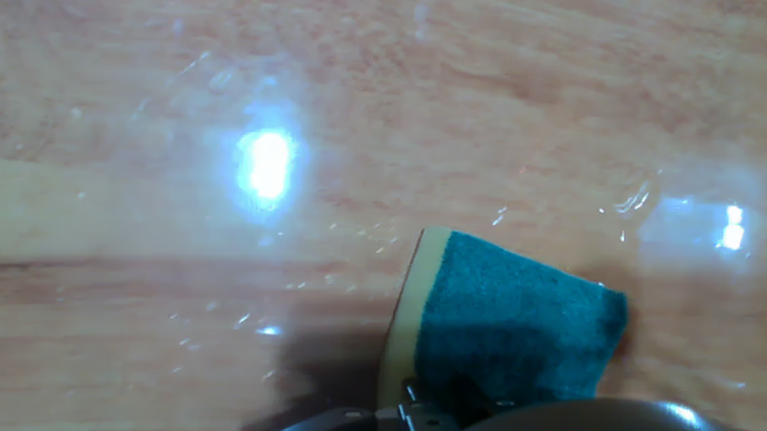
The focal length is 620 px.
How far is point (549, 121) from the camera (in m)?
0.244
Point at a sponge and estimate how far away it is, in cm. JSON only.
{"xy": [509, 324], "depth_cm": 22.0}
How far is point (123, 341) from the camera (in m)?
0.229
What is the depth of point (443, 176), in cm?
24.0
